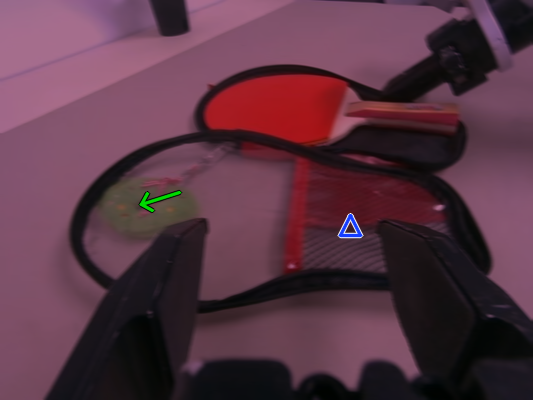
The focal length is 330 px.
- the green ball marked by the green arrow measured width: 0.08 meters.
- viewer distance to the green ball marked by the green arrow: 0.25 meters.
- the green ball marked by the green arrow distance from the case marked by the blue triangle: 0.16 meters.
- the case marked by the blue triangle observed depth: 0.23 meters.
